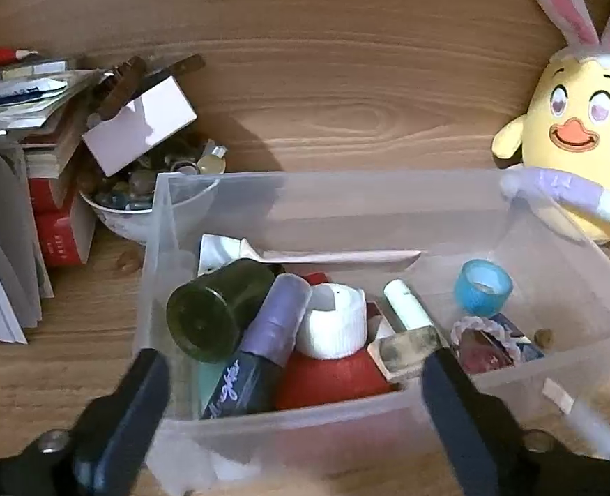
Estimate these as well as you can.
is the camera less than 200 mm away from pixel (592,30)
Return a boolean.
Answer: false
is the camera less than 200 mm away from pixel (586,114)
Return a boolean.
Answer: false
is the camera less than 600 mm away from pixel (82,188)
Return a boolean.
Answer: true
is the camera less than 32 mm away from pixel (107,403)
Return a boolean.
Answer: false
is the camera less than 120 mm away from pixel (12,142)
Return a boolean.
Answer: false
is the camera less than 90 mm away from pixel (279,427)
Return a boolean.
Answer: false
